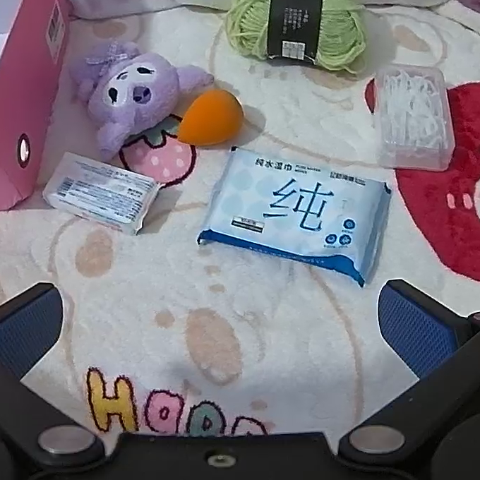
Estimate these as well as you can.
**length the blue wet-wipe pack near (295,210) please
Answer in millimetres.**
125

**Report the depth value at the blue wet-wipe pack near (295,210). Answer in millimetres.**
360

